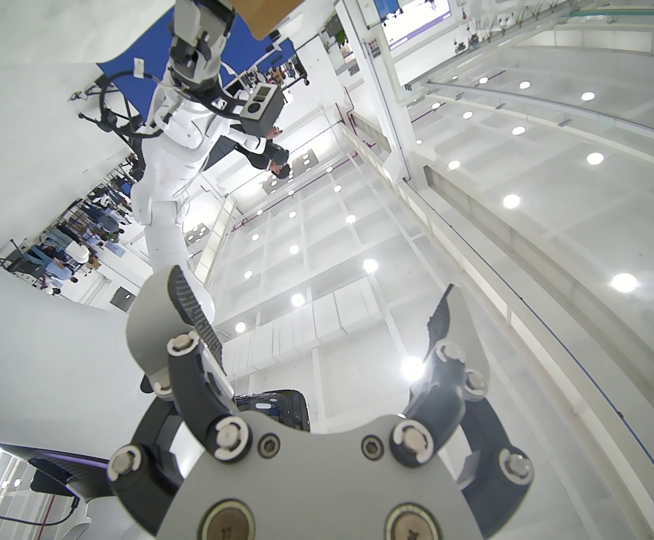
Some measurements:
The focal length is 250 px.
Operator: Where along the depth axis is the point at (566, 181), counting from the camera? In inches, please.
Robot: The point at (566, 181) is at a depth of 145.5 inches.
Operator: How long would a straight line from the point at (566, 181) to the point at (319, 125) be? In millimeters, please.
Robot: The real-world distance between the point at (566, 181) and the point at (319, 125) is approximately 6814 millimeters.
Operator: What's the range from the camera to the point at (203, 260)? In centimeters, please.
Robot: Measured from the camera, the point at (203, 260) is 807.8 centimeters away.
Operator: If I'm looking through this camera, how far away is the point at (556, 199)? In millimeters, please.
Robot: The depth of the point at (556, 199) is 3737 millimeters.
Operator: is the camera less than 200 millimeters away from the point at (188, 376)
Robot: Yes
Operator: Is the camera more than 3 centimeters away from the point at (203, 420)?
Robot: Yes
